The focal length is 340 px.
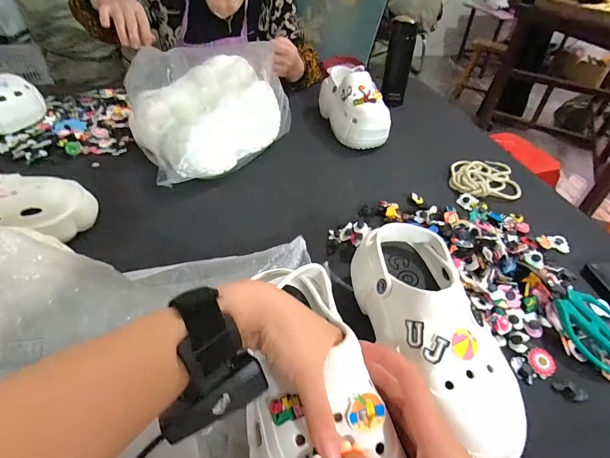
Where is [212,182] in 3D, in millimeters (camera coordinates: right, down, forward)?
(-156, -80, 598)

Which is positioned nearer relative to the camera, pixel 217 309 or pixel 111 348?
pixel 111 348

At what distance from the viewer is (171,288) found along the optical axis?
41.5 cm

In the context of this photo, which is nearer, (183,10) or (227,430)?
(227,430)

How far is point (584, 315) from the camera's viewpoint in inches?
15.11

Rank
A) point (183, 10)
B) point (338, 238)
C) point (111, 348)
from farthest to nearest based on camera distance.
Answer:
point (183, 10) → point (338, 238) → point (111, 348)

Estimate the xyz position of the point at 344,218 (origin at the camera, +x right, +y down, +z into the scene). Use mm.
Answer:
(64, -16, 539)

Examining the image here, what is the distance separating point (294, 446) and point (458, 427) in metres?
0.127

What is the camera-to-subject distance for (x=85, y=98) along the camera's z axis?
0.841 metres

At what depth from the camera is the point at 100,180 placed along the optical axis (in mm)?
615

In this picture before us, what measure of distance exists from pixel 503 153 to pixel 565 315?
16.76 inches

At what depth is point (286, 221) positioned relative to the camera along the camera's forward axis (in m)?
0.560

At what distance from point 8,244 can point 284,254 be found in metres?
0.292

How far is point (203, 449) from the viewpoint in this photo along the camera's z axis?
0.980ft

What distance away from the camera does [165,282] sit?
1.378 ft

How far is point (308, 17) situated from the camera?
136.8 cm

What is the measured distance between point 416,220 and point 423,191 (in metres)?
0.095

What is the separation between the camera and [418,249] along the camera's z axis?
405 millimetres

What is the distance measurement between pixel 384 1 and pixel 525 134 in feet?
4.823

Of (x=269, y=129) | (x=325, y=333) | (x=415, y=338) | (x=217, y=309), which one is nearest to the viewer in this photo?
(x=217, y=309)

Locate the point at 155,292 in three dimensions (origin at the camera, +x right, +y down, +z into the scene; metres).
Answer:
(-0.172, 0.073, 0.409)

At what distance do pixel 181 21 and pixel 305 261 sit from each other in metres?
0.908

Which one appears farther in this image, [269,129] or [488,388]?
[269,129]
